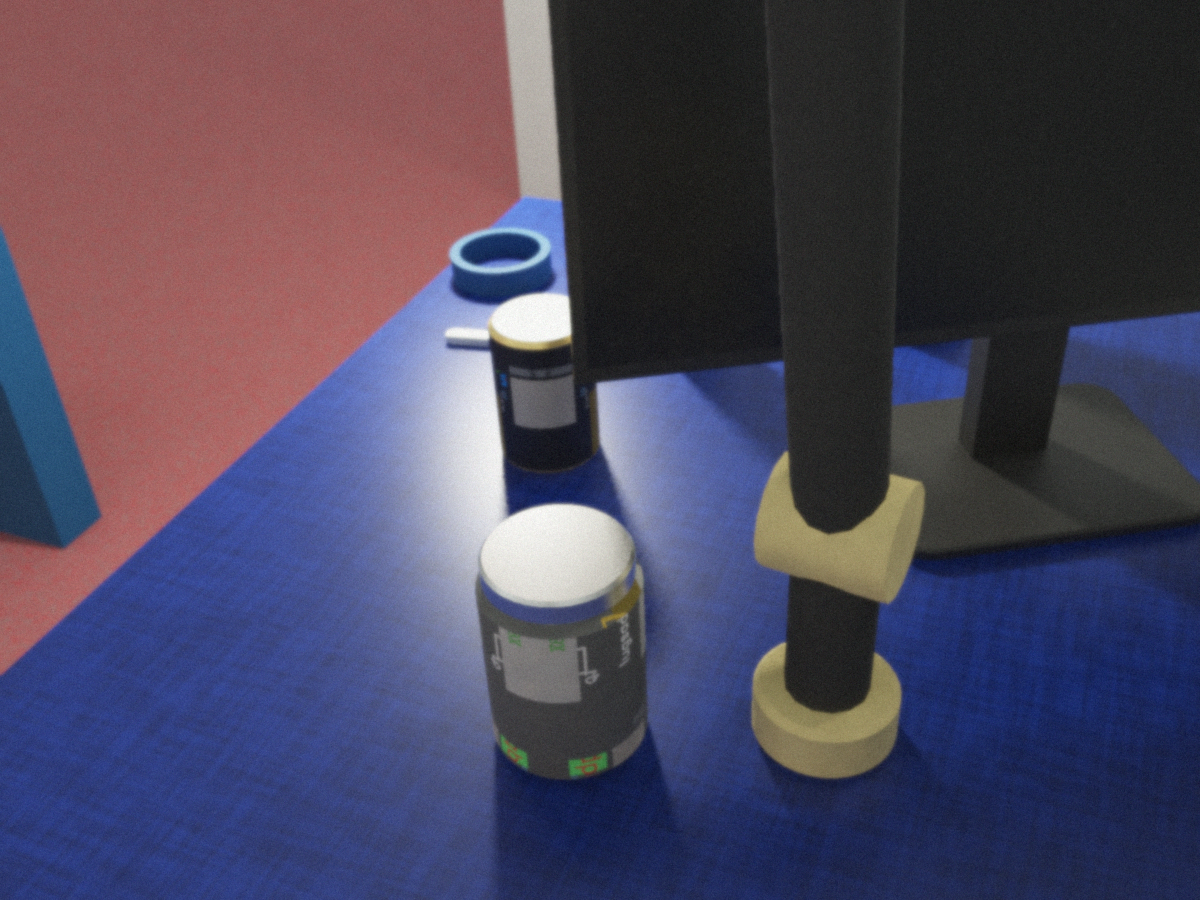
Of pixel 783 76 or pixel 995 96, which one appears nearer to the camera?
pixel 783 76

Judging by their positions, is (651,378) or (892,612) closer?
(892,612)

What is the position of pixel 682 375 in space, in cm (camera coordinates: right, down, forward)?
(6.6, -6.0, 99.8)

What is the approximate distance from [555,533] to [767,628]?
0.184m

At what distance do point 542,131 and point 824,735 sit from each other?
230.5 centimetres

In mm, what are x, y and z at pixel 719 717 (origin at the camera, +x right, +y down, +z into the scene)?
(67, 150, 697)

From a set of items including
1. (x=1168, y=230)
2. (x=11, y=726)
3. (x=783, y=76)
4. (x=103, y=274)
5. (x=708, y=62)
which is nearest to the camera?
(x=783, y=76)

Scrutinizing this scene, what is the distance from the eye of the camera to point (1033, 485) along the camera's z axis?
0.842m

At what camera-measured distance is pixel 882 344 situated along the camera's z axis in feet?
1.653

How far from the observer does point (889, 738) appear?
657mm

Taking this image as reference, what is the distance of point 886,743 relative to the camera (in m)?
0.656

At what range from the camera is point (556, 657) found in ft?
1.992

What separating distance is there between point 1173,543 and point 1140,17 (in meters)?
0.328

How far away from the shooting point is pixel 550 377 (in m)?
0.846

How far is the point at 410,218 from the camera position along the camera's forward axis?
2849 mm

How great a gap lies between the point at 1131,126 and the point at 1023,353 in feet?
0.527

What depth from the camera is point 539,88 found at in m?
2.709
